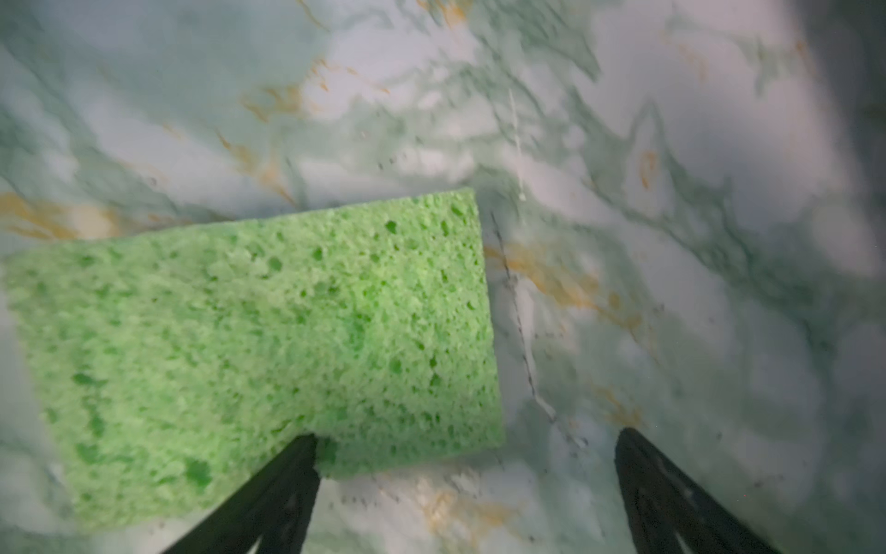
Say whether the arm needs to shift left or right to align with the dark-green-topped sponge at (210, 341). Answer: Left for the dark-green-topped sponge at (210, 341).
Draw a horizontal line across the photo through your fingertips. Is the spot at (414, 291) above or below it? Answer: In the photo, the spot at (414, 291) is above the fingertips.
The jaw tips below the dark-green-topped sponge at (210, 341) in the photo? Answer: Yes.
